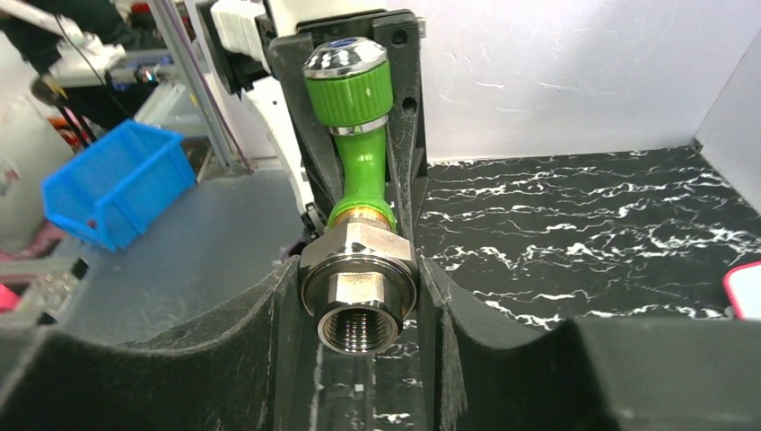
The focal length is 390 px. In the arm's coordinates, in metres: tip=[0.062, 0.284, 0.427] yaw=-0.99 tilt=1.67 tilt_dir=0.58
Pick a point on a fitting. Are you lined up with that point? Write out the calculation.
Fitting: at (357, 268)
Going straight down, the gripper lands at: (360, 265)
Gap right in the image ≈ 0.001 m
Gap up in the image ≈ -0.020 m
Image right, in the arm's axes = (cos(yaw), sin(yaw)) = (cos(-0.99), sin(-0.99)) = (0.549, -0.836)
Image up, in the arm's axes = (-sin(yaw), cos(yaw)) = (0.836, 0.549)
Move = gap right * image right + gap up * image up = 0.001 * (0.549, -0.836) + (-0.020) * (0.836, 0.549) = (-0.016, -0.012) m
Goal = tip + move = (0.062, 0.284) + (-0.016, -0.012) = (0.046, 0.272) m
Length of the move = sqrt((-0.016)^2 + (-0.012)^2) = 0.02000 m
Lined up (within 0.02 m)? 0.02000 >= 0.02, so no
